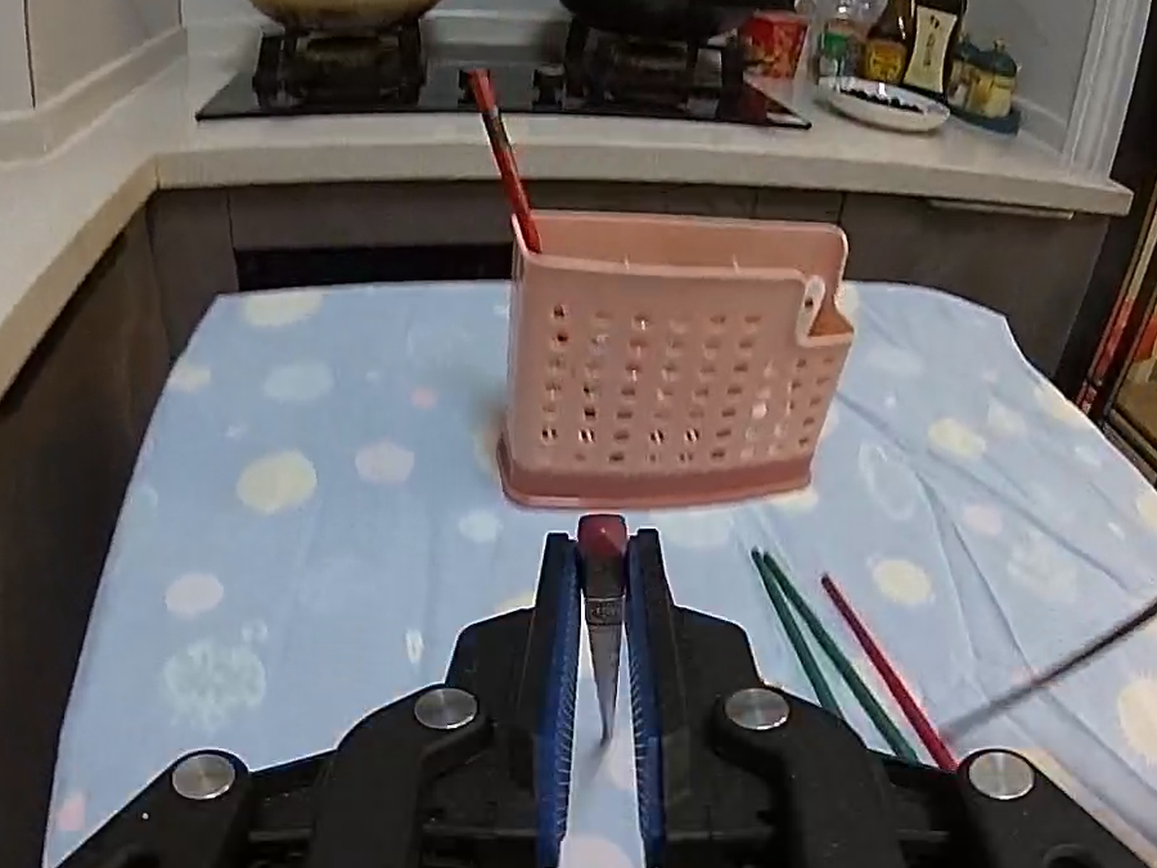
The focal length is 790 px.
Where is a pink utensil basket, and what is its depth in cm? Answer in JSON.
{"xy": [674, 352], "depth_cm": 38.9}
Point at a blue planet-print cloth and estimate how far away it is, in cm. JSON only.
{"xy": [316, 521], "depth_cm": 39.2}
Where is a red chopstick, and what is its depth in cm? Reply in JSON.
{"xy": [917, 718], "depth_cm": 31.9}
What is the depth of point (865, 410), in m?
0.541
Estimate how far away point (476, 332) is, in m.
0.565
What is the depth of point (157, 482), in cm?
39.6
